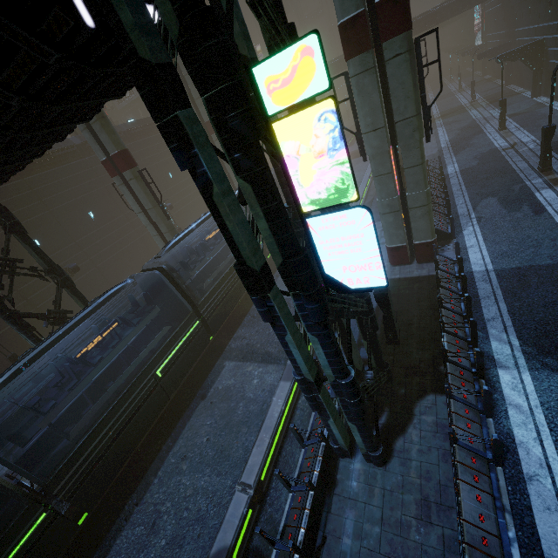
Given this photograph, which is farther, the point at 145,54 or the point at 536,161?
the point at 536,161

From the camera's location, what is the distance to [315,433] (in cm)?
841

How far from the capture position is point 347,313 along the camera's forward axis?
613 centimetres

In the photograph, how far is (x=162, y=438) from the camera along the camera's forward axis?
1242 centimetres

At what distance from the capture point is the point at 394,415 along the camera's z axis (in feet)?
27.6

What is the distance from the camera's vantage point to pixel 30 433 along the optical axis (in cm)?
906

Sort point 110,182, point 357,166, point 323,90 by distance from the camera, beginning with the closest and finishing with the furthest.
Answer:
point 323,90 → point 110,182 → point 357,166

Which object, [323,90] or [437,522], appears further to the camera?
[437,522]

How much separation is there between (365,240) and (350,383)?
3.29 metres

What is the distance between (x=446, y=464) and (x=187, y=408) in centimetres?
1079

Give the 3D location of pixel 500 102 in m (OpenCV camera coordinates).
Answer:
(18.55, -14.82, 23.42)

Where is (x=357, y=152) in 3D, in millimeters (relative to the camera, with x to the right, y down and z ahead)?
(12315, -20020, 44031)

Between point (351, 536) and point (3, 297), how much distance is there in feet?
51.6

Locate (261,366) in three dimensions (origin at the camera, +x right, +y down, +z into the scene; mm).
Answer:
(-835, 4304, 13703)

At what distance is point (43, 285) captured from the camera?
23406 millimetres

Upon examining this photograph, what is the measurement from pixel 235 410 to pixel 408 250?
11.2 m

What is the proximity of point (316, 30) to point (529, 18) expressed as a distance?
45.3m

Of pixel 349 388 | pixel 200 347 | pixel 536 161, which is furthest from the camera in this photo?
pixel 536 161

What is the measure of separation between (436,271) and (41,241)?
29.6 meters

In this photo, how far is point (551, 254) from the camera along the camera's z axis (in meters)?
11.2

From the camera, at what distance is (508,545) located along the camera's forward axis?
545 cm

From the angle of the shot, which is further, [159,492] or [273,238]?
[159,492]

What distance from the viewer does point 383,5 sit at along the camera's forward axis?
893 cm
